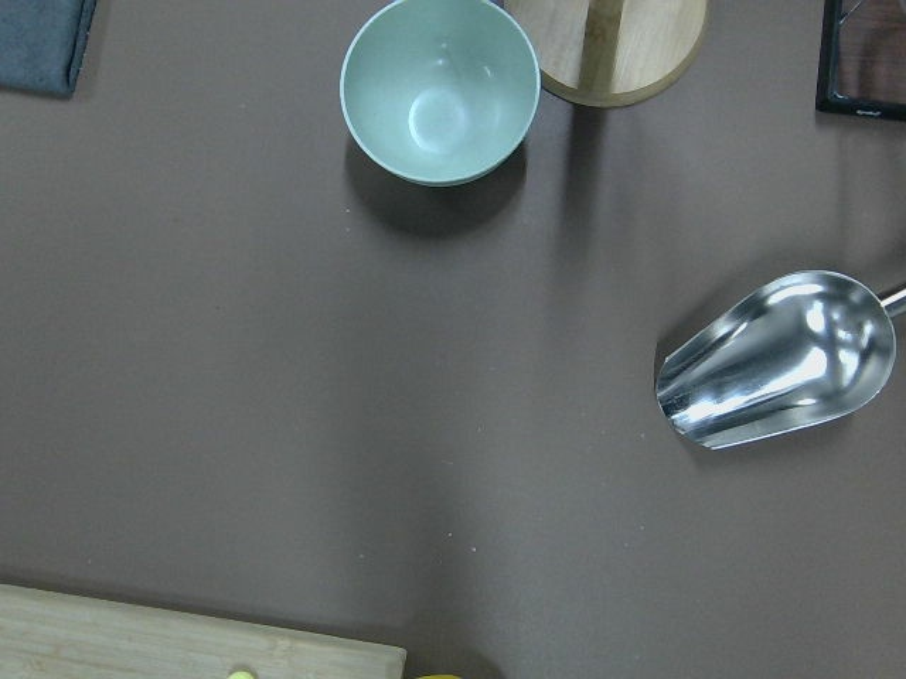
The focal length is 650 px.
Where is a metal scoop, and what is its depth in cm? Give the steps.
Position in the image: (800, 354)
Endpoints: (766, 286), (803, 426)
Apparent span = √((803 − 766)² + (426 − 286)²) = 145 px
Real span ≈ 9.4 cm
Distance from the camera = focal length × real span ÷ apparent span = 650 × 9.4 ÷ 145 = 42.1 cm
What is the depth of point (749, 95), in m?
0.482
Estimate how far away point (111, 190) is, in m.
0.503
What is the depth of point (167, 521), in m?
0.475
